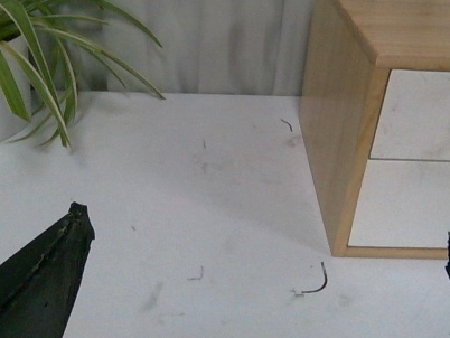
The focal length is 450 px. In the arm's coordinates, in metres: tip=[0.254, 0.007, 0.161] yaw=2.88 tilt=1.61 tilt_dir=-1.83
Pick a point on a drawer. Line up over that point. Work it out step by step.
Drawer: at (424, 108)
Spot straight below the gripper: below the image
Error right in the image: about 0.149 m
Error up in the image: about 0.222 m
Image right, in the arm's axes = (cos(yaw), sin(yaw)) = (cos(2.88), sin(2.88)) = (-0.966, 0.259)
Image up, in the arm's axes = (-sin(yaw), cos(yaw)) = (-0.259, -0.966)
Move = error right * image right + error up * image up = 0.149 * (-0.966, 0.259) + 0.222 * (-0.259, -0.966) = (-0.201, -0.176) m
Target = tip + move = (0.254, 0.007) + (-0.201, -0.176) = (0.053, -0.169) m
Length of the move = sqrt((-0.201)^2 + (-0.176)^2) = 0.267 m
Lined up already (within 0.02 m)? 0.267 >= 0.02, so no
